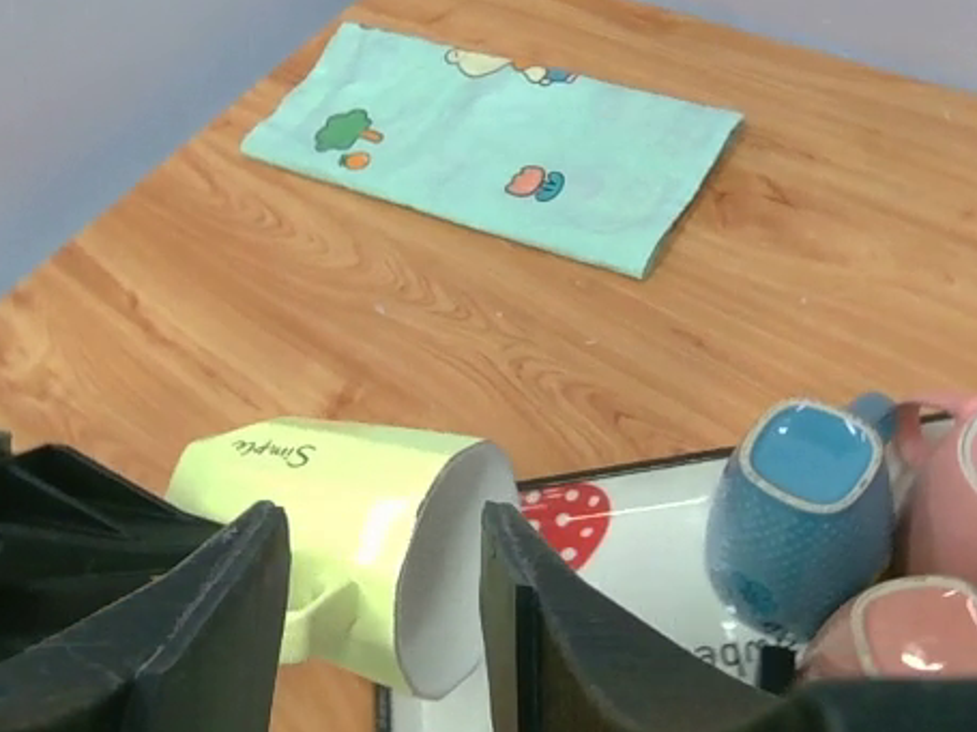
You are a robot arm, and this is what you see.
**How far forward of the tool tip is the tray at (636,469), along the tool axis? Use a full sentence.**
In the gripper's forward direction, the gap from the tips to the tray at (636,469) measures 210 mm.

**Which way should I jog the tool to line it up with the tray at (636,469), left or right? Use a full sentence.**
The lateral correction needed for the tray at (636,469) is to the right.

